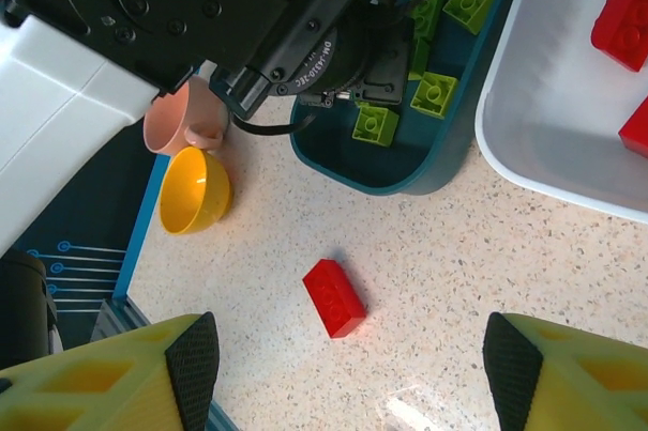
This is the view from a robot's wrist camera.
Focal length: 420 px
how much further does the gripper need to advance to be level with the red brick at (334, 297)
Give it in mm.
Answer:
216 millimetres from the fingertips.
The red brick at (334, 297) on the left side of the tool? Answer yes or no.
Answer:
Yes.
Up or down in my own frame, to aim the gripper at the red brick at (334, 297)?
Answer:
It's down in the gripper's frame.
